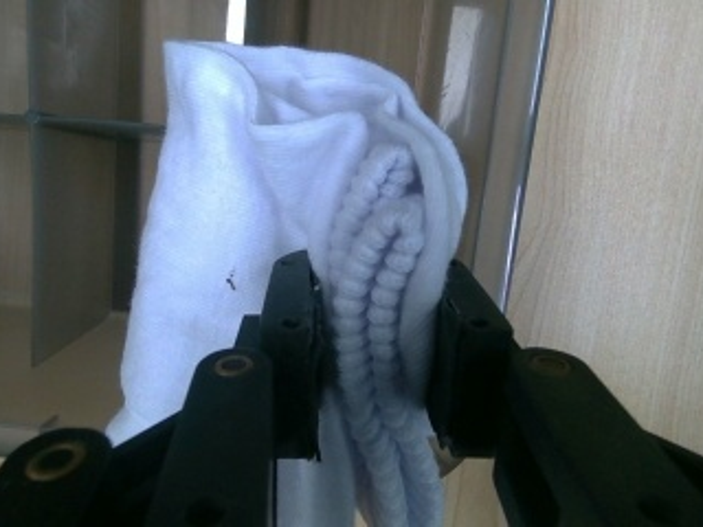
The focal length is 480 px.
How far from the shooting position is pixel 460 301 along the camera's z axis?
8.6 cm

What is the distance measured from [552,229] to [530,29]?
0.234 ft

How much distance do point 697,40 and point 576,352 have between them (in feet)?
0.389

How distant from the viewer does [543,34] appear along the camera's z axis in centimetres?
16.9

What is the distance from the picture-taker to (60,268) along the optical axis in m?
0.145

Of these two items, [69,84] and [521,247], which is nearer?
[69,84]

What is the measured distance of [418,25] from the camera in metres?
0.170

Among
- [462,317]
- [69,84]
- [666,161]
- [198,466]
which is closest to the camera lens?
[198,466]

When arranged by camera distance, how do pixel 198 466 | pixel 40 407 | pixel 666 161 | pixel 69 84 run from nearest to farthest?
pixel 198 466 → pixel 40 407 → pixel 69 84 → pixel 666 161

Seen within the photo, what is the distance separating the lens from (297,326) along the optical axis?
0.257 feet

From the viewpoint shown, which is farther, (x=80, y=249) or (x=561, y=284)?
(x=561, y=284)

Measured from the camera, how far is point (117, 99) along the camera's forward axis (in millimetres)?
169

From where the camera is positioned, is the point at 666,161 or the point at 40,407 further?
the point at 666,161

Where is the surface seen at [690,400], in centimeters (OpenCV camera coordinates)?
(13.4, 5.4, 19.8)

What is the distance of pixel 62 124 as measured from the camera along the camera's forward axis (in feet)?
0.428

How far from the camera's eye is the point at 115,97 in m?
0.167

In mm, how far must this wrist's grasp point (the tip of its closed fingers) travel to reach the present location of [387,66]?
98

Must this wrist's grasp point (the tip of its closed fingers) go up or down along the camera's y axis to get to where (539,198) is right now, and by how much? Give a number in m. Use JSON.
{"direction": "up", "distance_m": 0.032}

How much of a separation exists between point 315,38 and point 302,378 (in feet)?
0.446

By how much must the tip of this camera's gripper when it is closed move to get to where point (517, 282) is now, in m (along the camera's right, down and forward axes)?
(0.062, 0.000, 0.073)

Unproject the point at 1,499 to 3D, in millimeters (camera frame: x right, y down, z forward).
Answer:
(-38, 26, 49)

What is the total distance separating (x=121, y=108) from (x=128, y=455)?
148 millimetres

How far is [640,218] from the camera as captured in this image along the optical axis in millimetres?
185

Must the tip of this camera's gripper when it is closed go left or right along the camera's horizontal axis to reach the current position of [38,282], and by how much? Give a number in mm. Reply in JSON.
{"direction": "left", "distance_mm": 94}

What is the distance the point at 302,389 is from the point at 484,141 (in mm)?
132

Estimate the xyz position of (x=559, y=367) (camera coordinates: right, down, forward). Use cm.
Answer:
(3.1, 1.6, 7.4)

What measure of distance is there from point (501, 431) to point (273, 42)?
0.149 metres
